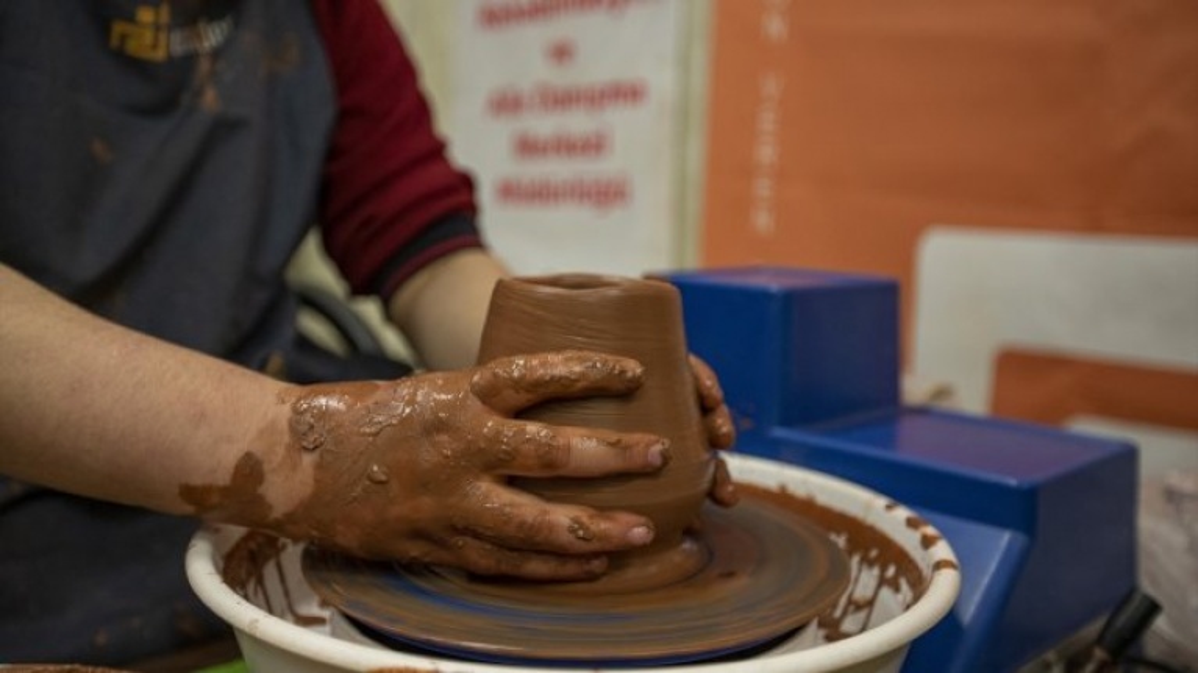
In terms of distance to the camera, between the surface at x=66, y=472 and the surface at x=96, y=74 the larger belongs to the surface at x=96, y=74.
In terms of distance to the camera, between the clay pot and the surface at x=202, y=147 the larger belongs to the surface at x=202, y=147.
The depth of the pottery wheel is 0.777 metres.
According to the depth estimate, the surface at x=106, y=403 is 0.811 metres from the camera.
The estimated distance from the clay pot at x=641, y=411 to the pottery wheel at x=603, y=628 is 0.117 metres.
